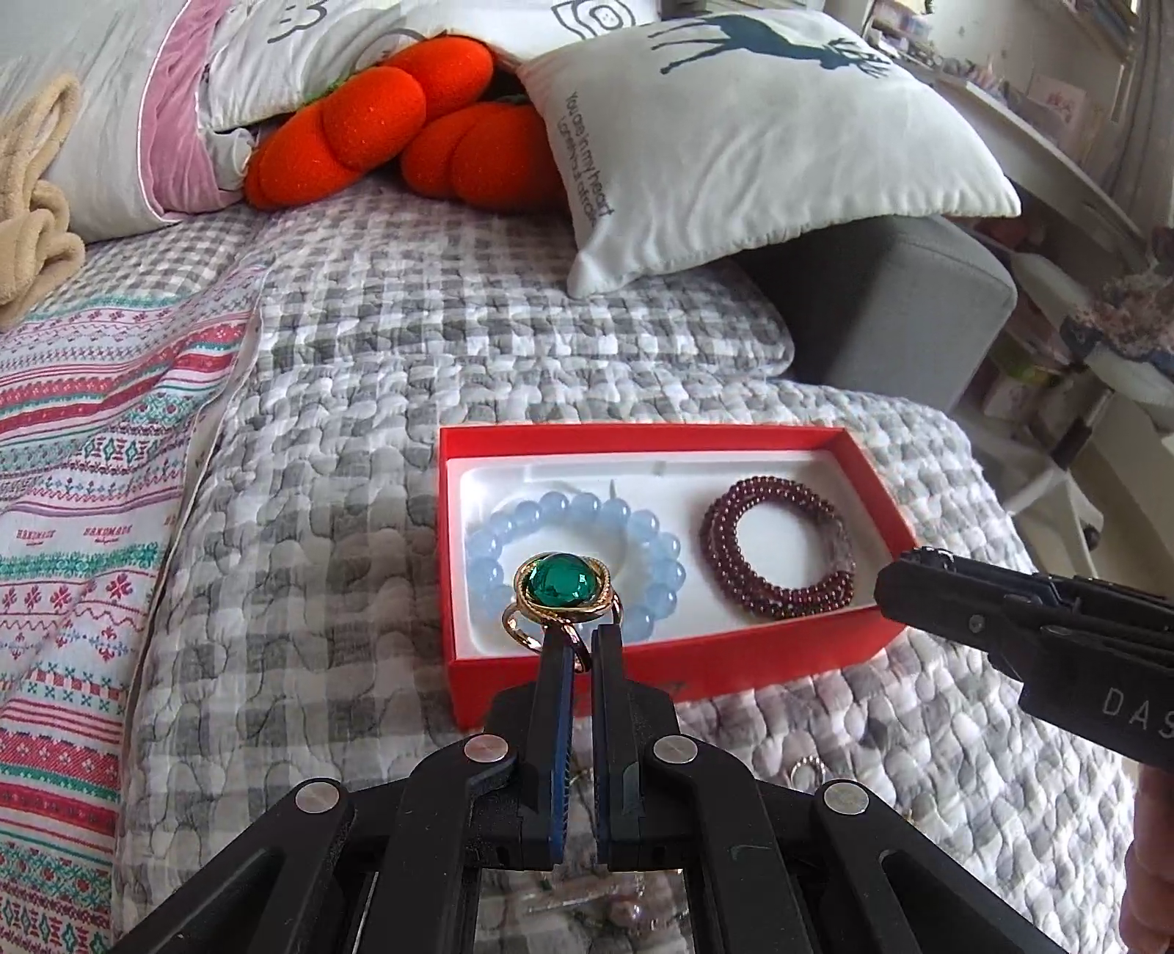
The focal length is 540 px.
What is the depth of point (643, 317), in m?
0.410
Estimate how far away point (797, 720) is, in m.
0.195
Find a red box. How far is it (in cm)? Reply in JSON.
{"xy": [698, 667], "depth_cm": 16.7}
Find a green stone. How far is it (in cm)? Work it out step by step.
Position in the image: (560, 581)
Opposite edges: (525, 581), (597, 581)
Apparent span = 597 - 525 = 72 px
Actual span: about 1.7 cm
Depth = focal length * actual span / apparent span = 540 * 1.7 / 72 = 12.8 cm
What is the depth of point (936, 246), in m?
0.329
